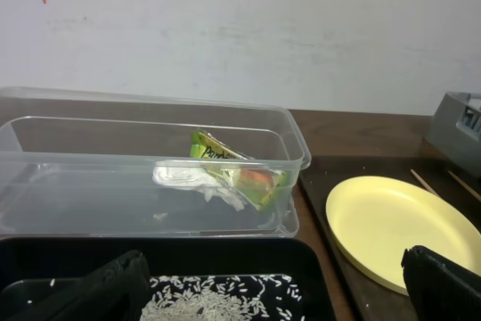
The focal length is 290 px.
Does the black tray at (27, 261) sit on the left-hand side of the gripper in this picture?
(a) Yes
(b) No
(a)
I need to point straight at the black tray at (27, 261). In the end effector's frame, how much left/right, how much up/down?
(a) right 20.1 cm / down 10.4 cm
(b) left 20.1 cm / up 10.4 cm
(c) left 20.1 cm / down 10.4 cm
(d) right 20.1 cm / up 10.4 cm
(c)
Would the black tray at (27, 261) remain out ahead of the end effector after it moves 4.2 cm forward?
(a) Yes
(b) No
(a)
